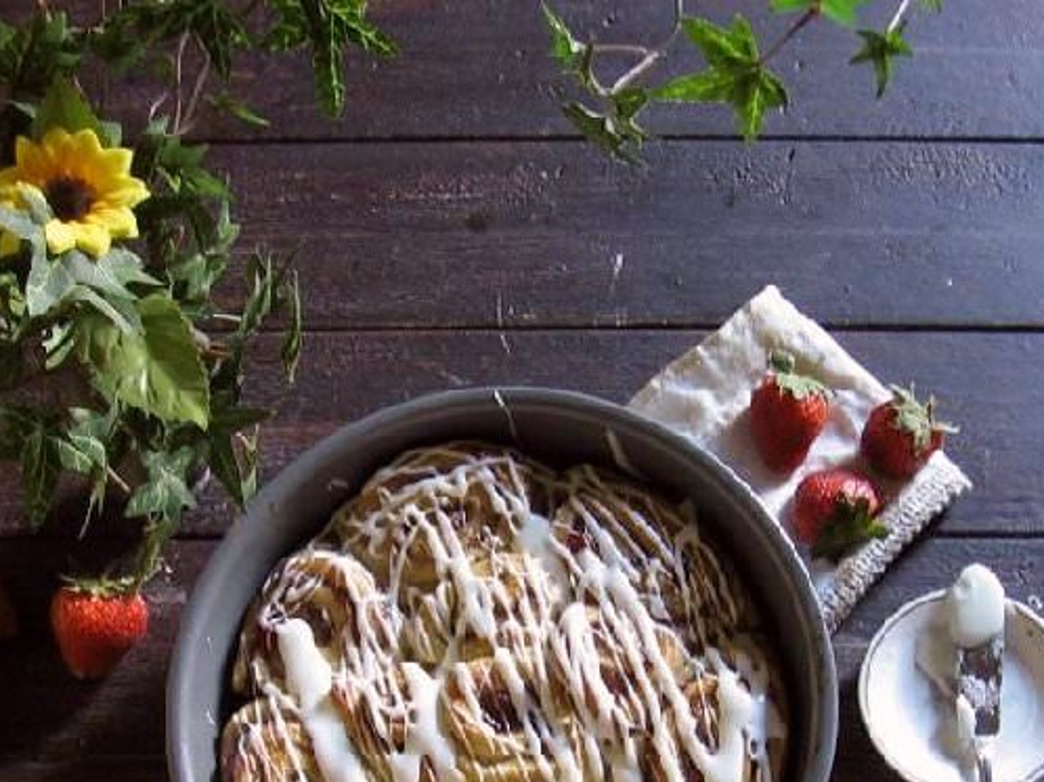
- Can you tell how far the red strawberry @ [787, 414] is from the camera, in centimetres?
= 96.9
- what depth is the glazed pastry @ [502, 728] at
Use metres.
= 0.907
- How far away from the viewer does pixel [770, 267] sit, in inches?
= 39.8
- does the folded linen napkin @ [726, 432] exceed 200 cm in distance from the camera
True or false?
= False
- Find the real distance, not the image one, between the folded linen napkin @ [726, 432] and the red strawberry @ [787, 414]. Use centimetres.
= 3.1
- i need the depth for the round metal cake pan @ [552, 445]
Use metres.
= 0.946
